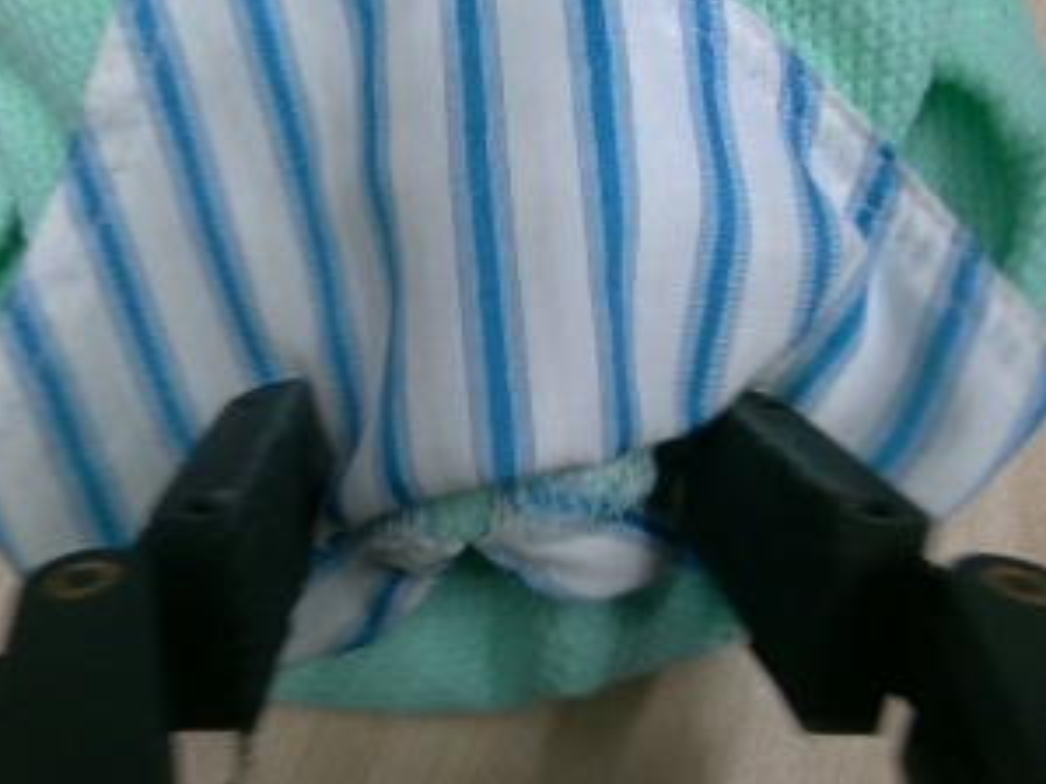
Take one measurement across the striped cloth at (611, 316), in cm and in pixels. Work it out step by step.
Real span ~ 12.0 cm
Opposite edges: (1, 316), (1037, 316)
Span in pixels = 1037 - 1 = 1036 px
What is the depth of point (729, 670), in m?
0.107
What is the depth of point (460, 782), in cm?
10.6
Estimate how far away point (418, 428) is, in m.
0.083
